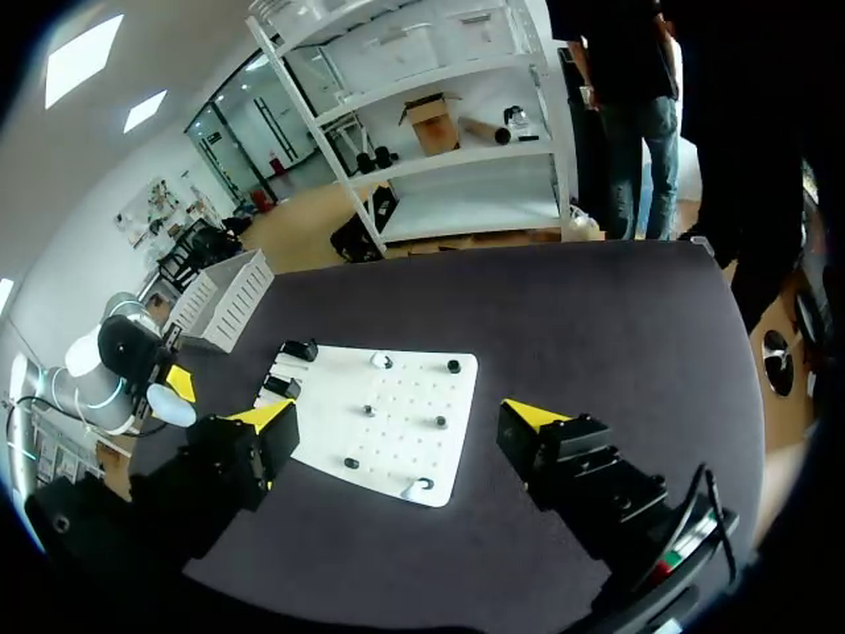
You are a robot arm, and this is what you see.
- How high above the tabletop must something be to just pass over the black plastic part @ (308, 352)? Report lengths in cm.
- 3.5cm
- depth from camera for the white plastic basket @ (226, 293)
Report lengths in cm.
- 47.0cm
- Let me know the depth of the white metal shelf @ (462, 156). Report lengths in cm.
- 115.3cm
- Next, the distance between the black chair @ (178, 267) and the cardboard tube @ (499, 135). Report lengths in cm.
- 389.4cm
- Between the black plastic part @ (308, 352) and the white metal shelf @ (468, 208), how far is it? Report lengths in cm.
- 147.1cm
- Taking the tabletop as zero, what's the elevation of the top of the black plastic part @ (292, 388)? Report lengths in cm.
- 4.3cm
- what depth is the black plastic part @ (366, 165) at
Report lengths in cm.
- 138.3cm
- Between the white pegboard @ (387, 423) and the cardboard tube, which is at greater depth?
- the cardboard tube
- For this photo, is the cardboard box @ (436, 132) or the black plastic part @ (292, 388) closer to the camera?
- the black plastic part
